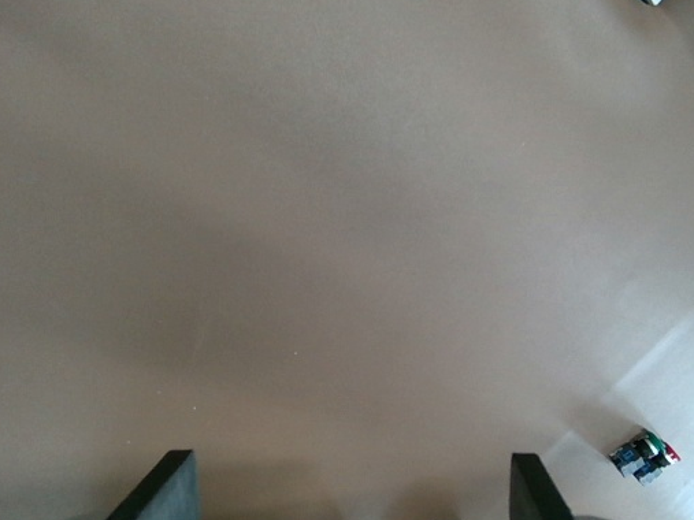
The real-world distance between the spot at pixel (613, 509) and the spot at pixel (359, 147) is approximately 35.5 in.
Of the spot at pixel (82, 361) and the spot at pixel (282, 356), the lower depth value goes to the spot at pixel (82, 361).
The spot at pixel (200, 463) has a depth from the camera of 19.2 in.
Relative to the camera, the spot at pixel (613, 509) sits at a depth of 36.1 in.
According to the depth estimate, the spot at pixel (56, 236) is 13.4 in from the camera.
